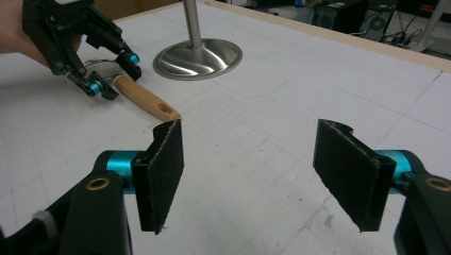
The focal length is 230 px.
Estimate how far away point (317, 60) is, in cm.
35.5
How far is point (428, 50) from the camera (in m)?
1.58
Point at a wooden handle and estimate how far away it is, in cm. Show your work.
Location: (143, 98)
Endpoints: (141, 107), (151, 92)
Span in pixels = sqrt((151 - 141)**2 + (107 - 92)**2) = 18 px
Physical span ~ 2.2 cm
Depth = focal length * physical span / span in pixels = 230 * 2.2 / 18 = 28.1 cm
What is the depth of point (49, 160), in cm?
23.8
